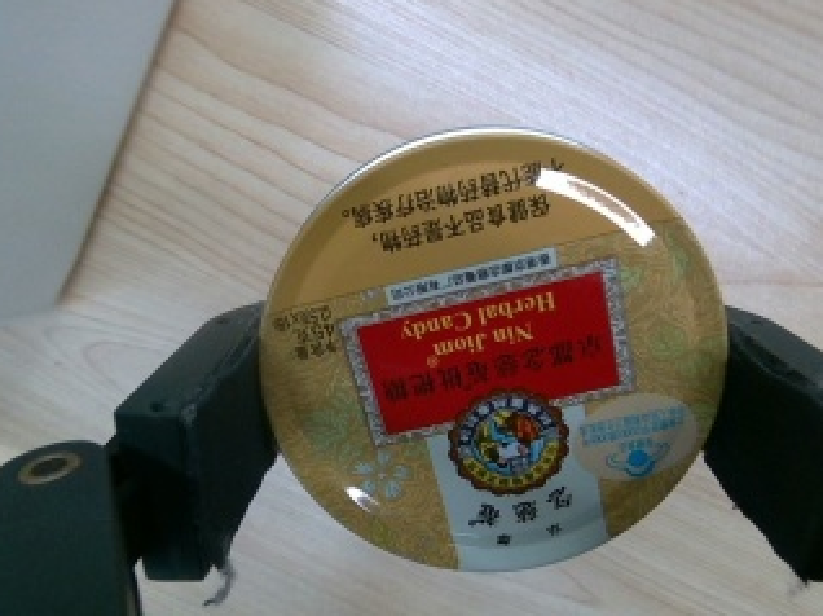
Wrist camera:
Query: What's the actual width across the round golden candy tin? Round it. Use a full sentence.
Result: For the round golden candy tin, the width is 6 cm.
